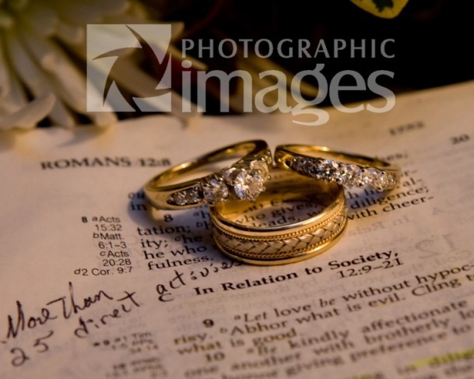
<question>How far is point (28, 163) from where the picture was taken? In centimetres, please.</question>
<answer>The camera is 18.1 centimetres from point (28, 163).</answer>
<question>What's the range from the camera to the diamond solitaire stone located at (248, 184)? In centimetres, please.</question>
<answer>16.3 centimetres or so.</answer>
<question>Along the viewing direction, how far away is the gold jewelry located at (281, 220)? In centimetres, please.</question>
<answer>Close to 17.0 centimetres.</answer>
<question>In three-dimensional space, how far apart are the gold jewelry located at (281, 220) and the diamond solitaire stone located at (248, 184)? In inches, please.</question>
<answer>About 0.4 inches.</answer>
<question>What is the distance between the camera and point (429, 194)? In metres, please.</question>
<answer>Maybe 0.169 metres.</answer>
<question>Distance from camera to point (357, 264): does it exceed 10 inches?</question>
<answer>No</answer>
